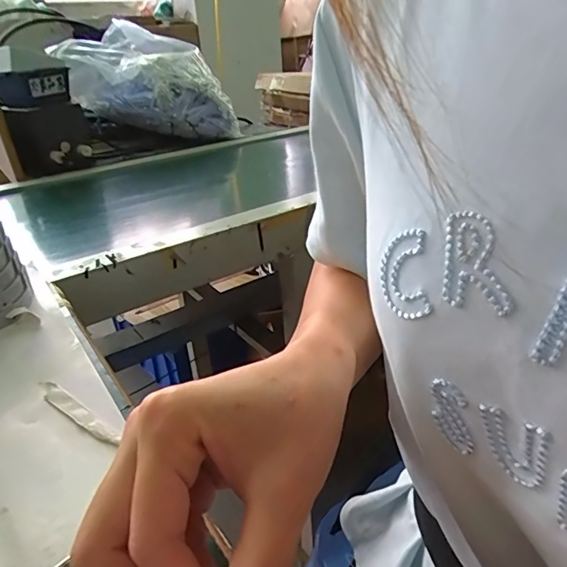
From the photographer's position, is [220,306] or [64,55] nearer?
[220,306]

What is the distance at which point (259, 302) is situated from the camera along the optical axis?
894 millimetres

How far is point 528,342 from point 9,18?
4.390 feet

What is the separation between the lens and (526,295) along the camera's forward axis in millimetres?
145

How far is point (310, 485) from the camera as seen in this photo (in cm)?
16.8

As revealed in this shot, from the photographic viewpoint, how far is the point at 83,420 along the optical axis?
28.0 cm

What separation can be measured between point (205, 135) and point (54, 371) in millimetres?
810

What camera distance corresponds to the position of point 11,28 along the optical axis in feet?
3.531

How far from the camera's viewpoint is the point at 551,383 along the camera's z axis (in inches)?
5.58

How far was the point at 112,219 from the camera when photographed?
937mm

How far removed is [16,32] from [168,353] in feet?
2.788

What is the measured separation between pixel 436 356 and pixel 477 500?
0.063 metres

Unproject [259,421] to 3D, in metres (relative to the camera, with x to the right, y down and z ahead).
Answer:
(-0.008, 0.049, 0.169)

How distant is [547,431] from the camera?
145mm

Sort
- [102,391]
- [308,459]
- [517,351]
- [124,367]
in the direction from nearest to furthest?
[517,351]
[308,459]
[102,391]
[124,367]

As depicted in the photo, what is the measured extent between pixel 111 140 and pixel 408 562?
1121 mm

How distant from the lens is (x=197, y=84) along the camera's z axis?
1.034 m

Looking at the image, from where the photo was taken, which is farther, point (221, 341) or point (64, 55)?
point (64, 55)

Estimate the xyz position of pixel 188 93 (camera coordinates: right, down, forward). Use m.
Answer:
(-0.205, -0.410, 1.020)

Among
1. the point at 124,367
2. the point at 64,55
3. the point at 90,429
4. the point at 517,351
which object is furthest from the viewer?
the point at 64,55

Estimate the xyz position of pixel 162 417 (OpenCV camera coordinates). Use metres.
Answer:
(-0.041, 0.046, 0.161)

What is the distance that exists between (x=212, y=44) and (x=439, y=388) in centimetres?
265.6

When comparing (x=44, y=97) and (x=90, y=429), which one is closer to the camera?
(x=90, y=429)
